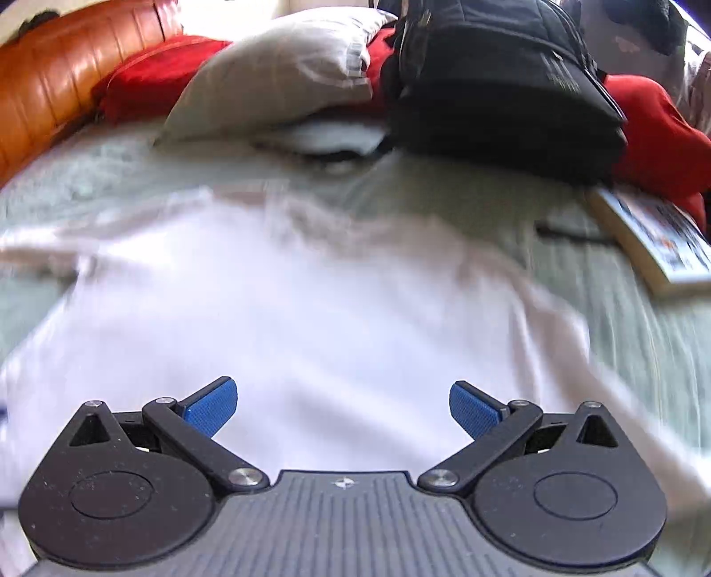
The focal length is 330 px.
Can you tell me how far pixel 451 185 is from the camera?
366 mm

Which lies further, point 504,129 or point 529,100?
point 504,129

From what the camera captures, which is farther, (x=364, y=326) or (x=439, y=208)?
(x=439, y=208)

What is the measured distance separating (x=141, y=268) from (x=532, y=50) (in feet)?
1.699

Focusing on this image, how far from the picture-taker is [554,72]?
25.6cm

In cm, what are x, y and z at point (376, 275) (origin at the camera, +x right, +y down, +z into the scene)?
(2.5, -2.4, 26.4)

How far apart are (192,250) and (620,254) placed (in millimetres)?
490

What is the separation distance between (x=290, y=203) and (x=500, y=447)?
12.93 inches

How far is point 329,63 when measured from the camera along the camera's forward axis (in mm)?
441

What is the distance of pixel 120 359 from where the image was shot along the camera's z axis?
0.217 metres

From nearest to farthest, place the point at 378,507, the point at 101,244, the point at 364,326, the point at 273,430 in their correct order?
the point at 378,507
the point at 273,430
the point at 364,326
the point at 101,244

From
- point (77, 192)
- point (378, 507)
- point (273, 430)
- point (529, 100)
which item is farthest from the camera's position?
point (77, 192)

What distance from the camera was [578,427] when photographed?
67 millimetres

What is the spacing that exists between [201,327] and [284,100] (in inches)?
16.47

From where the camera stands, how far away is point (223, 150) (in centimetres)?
47.6

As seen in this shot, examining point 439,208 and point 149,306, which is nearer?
point 149,306

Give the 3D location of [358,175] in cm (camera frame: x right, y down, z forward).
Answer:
(1.8, -16.1, 38.8)

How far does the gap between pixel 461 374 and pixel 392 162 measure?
313 mm

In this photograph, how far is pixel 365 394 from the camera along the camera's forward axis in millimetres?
198

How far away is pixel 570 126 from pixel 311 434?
41.2 centimetres

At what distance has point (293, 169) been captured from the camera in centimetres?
40.5

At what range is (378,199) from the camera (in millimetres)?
348

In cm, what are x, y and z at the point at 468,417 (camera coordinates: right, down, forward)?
(4.4, 4.0, 10.7)
